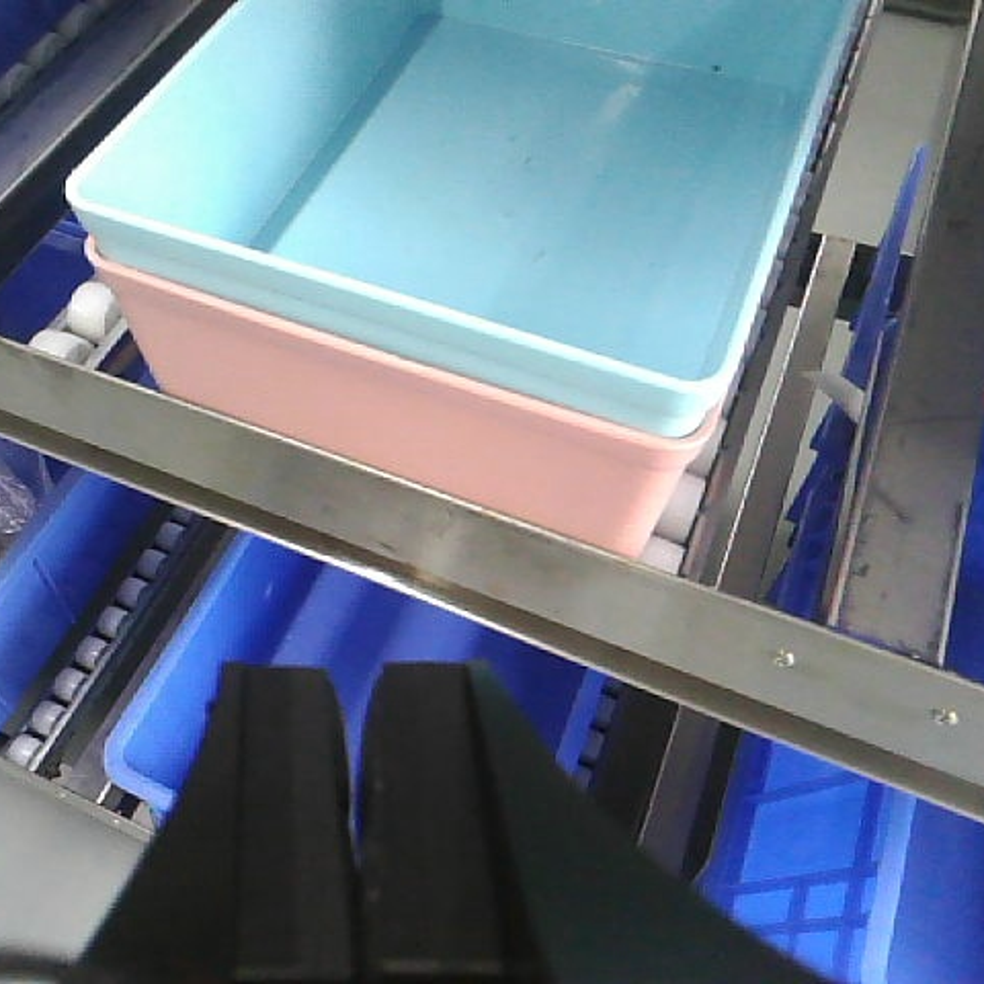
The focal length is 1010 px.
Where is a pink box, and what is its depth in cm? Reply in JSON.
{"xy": [593, 480], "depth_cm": 34.7}
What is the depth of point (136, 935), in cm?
7.0
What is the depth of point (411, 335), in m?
0.33
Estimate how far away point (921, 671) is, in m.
0.34
